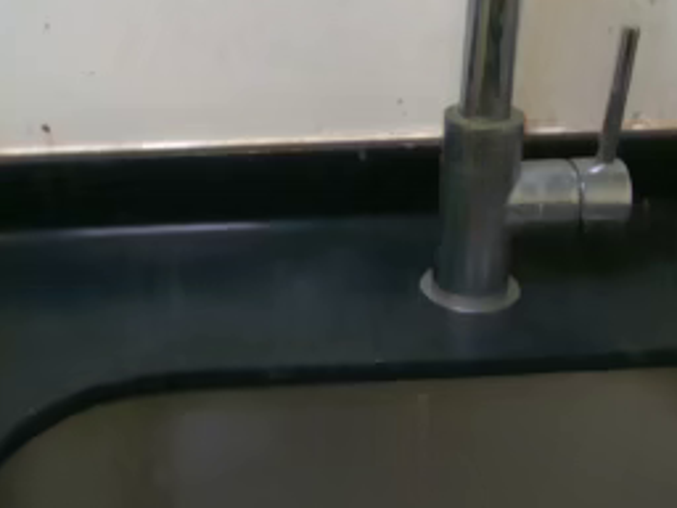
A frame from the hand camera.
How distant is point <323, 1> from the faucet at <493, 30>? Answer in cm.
approx. 11.6 centimeters
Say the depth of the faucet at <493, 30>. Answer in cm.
approx. 36.4 centimeters
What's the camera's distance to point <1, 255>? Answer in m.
approx. 0.461 meters
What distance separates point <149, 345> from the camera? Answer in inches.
approx. 15.1 inches
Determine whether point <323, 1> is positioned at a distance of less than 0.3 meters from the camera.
no
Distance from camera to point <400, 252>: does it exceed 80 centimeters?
no
